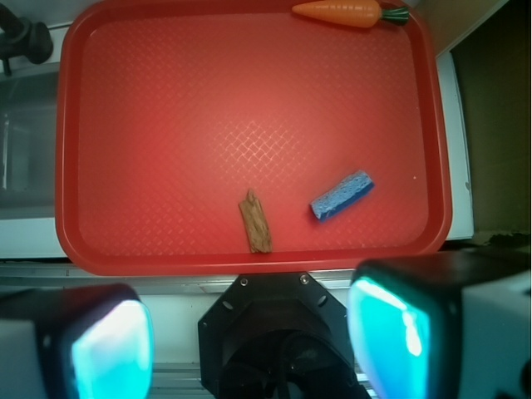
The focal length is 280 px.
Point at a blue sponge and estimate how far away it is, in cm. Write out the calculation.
Position in the image: (342, 195)
Endpoints: (314, 215), (369, 176)
Apparent span = √((369 − 314)² + (215 − 176)²) = 67 px
Actual span ≈ 7.0 cm
Depth = focal length × actual span / apparent span = 280 × 7.0 / 67 = 29.3 cm
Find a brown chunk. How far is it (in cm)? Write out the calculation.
Position in the image: (256, 222)
Endpoints: (247, 192), (263, 253)
Apparent span = √((263 − 247)² + (253 − 192)²) = 63 px
Actual span ≈ 6.4 cm
Depth = focal length × actual span / apparent span = 280 × 6.4 / 63 = 28.4 cm
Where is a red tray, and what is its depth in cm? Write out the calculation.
Position in the image: (166, 83)
Endpoints: (56, 137), (445, 137)
Apparent span = 445 − 56 = 389 px
Actual span ≈ 40.8 cm
Depth = focal length × actual span / apparent span = 280 × 40.8 / 389 = 29.4 cm
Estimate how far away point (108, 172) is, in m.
0.29
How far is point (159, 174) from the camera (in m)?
0.29
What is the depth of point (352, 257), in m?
0.27
